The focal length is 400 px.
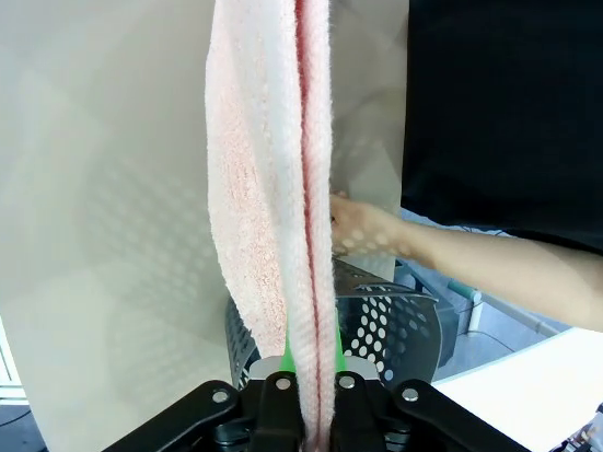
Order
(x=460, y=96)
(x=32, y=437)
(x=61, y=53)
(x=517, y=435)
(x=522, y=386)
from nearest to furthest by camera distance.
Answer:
(x=61, y=53) → (x=460, y=96) → (x=522, y=386) → (x=517, y=435) → (x=32, y=437)

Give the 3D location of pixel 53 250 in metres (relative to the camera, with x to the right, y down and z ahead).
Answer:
(-0.318, 0.030, 0.437)

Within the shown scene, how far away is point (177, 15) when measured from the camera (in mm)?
424

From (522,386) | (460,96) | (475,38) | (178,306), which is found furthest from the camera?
(522,386)

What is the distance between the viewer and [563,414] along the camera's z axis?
107.1 cm

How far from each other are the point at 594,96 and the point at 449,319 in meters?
1.203

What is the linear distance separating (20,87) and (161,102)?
187 millimetres

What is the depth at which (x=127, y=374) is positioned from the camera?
51.1 cm

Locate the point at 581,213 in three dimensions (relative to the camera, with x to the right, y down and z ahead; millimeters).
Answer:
(289, -14, 337)

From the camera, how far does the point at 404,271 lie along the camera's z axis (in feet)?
5.518

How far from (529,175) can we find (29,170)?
588 millimetres

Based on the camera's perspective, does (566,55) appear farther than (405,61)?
No

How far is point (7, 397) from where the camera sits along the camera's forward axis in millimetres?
574

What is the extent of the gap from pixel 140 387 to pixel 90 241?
234mm

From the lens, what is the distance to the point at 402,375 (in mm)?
488

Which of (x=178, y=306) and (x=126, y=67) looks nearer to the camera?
(x=126, y=67)

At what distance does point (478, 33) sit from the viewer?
412mm

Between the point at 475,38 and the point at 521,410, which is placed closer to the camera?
the point at 475,38

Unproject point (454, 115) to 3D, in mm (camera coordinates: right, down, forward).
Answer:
(199, -144, 475)

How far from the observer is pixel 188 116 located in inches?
18.16

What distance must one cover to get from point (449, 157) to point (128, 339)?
0.504m

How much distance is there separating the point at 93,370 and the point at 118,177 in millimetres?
282

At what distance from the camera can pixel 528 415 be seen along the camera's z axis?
95.4 cm
